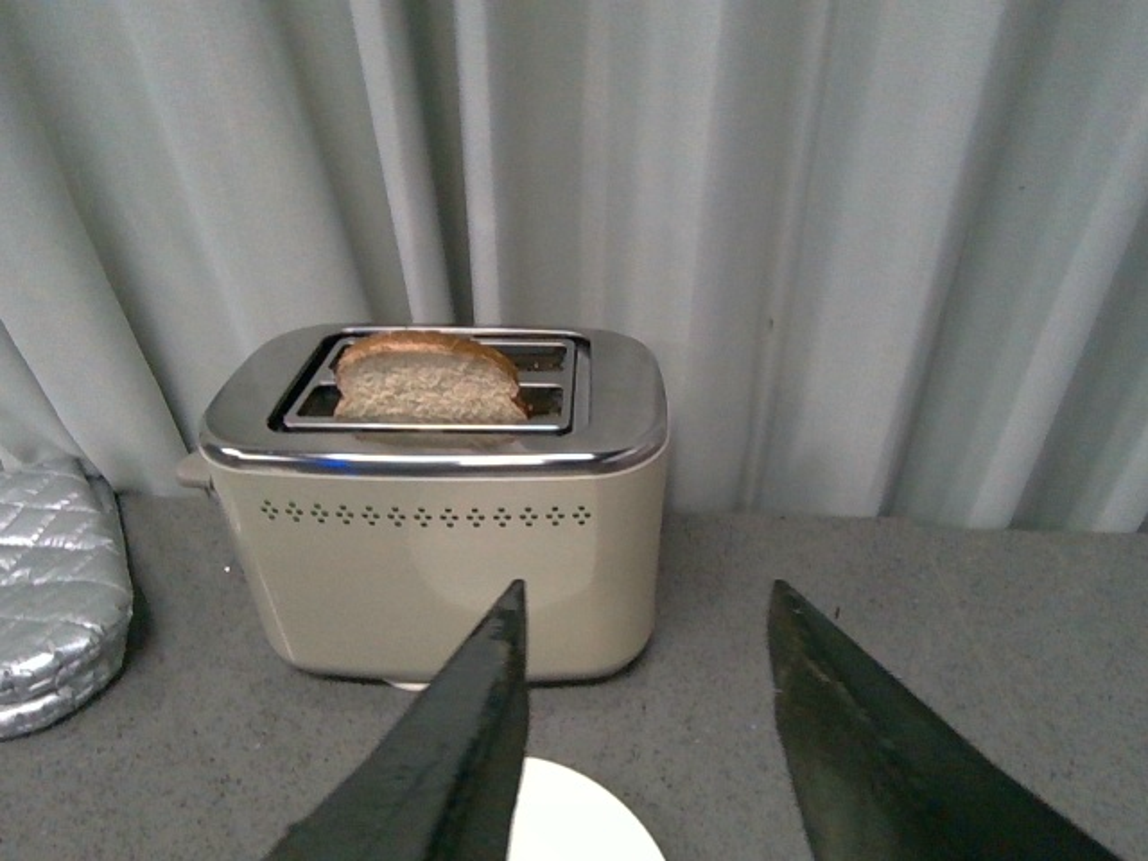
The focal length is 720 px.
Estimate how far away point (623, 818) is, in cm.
36.1
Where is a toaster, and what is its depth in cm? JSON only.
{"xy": [381, 533], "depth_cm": 37.3}
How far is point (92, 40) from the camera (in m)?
0.457
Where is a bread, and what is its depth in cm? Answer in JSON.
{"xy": [400, 377], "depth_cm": 36.5}
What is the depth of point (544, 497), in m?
0.361
